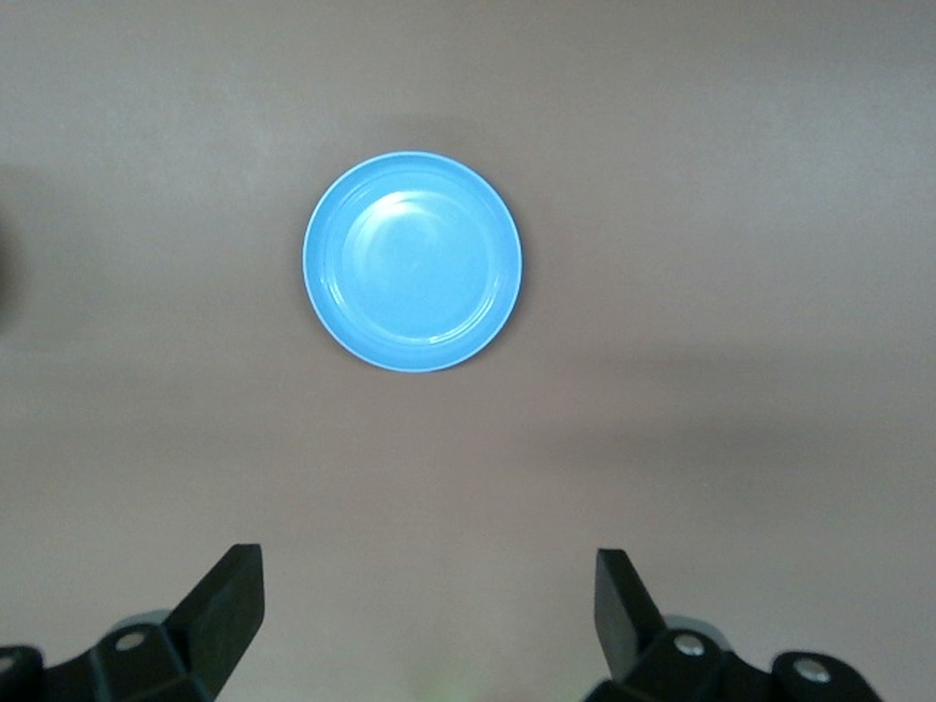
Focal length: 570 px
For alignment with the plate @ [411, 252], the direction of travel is left.
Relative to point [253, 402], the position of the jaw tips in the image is lower.
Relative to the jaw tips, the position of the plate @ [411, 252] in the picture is higher.
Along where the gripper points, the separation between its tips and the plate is 38.5 cm.
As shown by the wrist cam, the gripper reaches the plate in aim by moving up.
